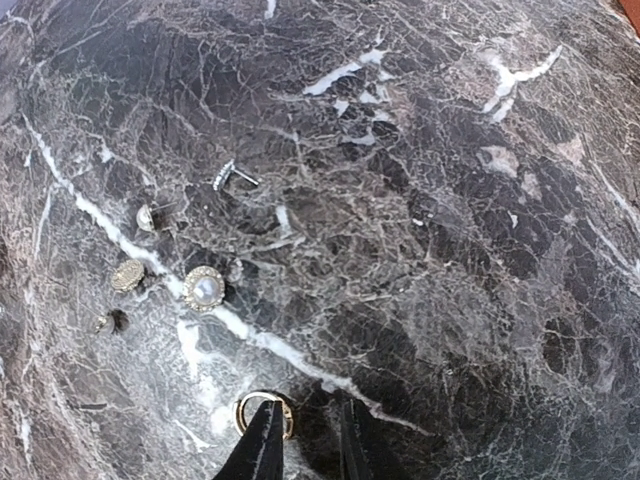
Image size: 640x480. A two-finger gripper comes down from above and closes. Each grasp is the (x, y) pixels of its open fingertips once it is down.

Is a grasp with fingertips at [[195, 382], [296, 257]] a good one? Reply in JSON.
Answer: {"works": false, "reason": "misses"}

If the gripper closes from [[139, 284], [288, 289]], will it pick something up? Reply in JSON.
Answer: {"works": false, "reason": "blocked"}

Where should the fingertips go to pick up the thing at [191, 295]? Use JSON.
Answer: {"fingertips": [[176, 263], [245, 320]]}

